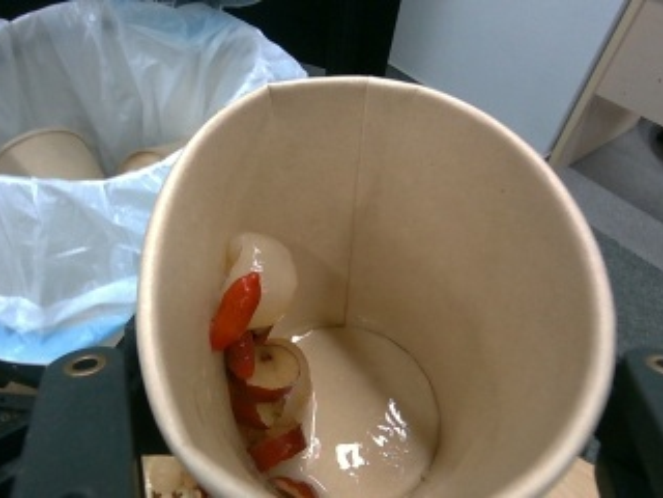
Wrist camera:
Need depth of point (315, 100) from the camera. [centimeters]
It's roughly 10.5 centimeters from the lens.
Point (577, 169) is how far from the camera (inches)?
It's about 64.1 inches away.
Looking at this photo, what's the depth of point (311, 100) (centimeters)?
It's 10.5 centimeters away.
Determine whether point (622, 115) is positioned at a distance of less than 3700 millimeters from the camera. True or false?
true
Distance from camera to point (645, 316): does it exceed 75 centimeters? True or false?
true
